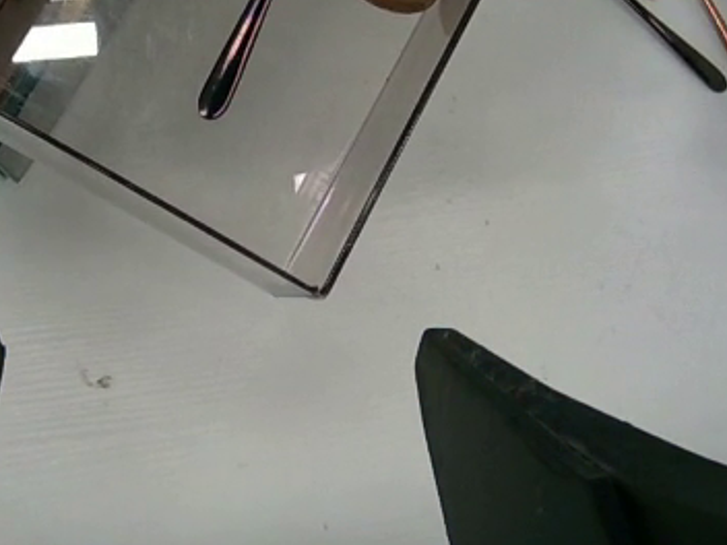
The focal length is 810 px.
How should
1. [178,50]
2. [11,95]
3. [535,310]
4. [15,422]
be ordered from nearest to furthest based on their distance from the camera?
[11,95] < [15,422] < [178,50] < [535,310]

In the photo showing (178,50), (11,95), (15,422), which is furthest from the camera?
(178,50)

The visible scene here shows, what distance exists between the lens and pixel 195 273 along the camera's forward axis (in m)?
0.43

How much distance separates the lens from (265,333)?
44.2cm

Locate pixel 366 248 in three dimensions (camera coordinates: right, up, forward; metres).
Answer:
(0.001, 0.013, 0.460)

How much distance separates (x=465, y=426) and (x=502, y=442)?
1.7cm

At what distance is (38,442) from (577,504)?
379 millimetres

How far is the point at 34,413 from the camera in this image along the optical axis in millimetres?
408

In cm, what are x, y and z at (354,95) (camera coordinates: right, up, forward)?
(-0.6, 10.1, 46.4)

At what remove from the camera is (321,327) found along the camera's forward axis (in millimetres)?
449

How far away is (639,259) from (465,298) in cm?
10.9

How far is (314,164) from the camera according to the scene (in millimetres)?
455

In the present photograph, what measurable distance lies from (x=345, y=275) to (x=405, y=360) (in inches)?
2.27

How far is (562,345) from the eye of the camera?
0.48 m

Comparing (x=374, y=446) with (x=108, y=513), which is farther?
(x=374, y=446)

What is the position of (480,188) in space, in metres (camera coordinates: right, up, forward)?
(0.065, 0.048, 0.479)

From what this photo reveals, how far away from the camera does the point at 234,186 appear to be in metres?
0.44

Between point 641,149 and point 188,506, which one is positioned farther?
point 641,149

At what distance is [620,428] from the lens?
0.335 ft

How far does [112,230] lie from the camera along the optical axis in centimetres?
42.5

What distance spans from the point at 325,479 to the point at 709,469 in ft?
1.22

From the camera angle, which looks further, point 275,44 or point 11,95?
point 275,44
